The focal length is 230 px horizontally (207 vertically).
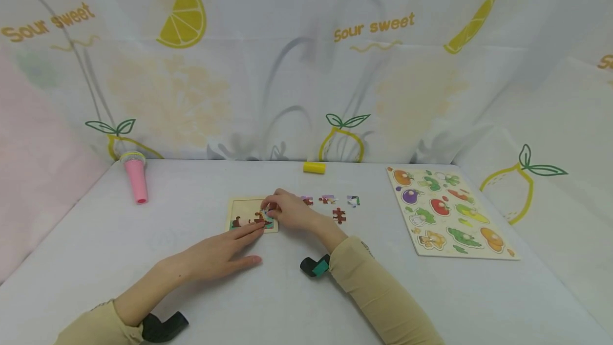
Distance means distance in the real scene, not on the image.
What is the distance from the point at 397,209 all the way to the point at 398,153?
8.33 inches

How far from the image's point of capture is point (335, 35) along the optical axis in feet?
1.480

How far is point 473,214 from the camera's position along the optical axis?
0.533 metres

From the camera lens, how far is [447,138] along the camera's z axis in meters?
0.636

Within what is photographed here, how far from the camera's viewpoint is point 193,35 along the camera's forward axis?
1.425 ft

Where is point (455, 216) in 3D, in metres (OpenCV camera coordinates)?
(0.346, 0.114, 0.527)

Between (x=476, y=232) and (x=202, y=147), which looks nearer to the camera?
(x=476, y=232)

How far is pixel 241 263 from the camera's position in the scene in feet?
1.271

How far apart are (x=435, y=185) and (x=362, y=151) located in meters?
0.216

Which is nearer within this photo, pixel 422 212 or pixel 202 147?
pixel 422 212

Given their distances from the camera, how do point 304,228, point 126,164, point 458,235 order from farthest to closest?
point 126,164 > point 458,235 > point 304,228

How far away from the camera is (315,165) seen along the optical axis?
621mm

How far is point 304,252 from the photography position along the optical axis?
44.2 cm

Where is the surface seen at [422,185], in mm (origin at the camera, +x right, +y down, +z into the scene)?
(306, 38, 600)

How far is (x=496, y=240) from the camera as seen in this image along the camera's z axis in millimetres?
479

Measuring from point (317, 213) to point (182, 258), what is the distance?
0.733 feet

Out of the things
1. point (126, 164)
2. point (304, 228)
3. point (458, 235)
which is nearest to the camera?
point (304, 228)

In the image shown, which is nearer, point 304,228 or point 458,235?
point 304,228

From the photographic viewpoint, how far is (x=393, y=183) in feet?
1.969

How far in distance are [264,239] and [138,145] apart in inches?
16.98

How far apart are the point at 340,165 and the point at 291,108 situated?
225mm

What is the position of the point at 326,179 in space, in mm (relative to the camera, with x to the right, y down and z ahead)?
(54, 20, 607)

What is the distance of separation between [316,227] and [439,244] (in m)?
0.269
